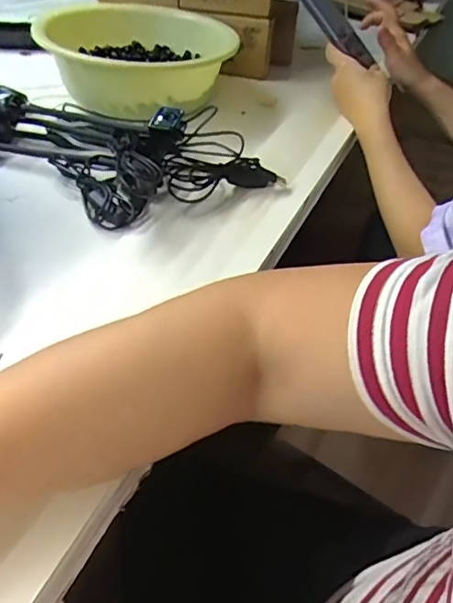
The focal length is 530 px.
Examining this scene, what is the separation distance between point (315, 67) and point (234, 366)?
0.59 metres

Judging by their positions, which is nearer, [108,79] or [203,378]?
[203,378]

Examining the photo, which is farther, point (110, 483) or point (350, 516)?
point (350, 516)

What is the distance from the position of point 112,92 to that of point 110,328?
398mm

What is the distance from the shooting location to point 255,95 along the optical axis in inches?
26.64

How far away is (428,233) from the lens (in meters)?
0.52

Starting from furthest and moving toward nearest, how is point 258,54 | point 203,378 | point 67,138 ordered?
point 258,54 → point 67,138 → point 203,378

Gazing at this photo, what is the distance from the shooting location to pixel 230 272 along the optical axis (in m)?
0.46

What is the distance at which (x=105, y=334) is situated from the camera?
10.64 inches

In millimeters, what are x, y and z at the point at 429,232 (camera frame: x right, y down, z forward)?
(198, -68, 517)

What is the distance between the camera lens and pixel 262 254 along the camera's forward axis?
1.513 ft

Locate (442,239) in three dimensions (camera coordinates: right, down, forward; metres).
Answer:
(0.205, -0.059, 0.506)

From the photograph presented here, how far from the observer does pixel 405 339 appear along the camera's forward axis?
22.8 cm

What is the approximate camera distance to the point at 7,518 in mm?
250

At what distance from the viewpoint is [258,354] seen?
25.6cm

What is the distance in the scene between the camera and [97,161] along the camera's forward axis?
20.09 inches

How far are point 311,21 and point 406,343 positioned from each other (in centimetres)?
59.9

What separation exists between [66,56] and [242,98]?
22.1cm

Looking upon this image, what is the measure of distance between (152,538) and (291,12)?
74.9 centimetres

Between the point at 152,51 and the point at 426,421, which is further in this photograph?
the point at 152,51

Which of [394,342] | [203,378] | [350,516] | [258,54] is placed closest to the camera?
[394,342]

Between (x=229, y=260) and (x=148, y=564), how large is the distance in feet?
1.64

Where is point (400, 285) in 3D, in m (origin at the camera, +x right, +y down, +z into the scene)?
(0.078, -0.007, 0.238)
